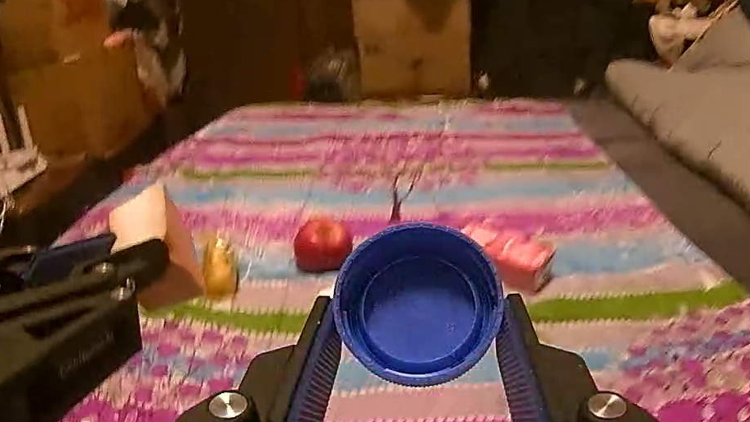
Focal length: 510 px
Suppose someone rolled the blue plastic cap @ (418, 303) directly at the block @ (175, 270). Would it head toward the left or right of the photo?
left
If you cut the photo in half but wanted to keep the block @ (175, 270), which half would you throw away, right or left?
right
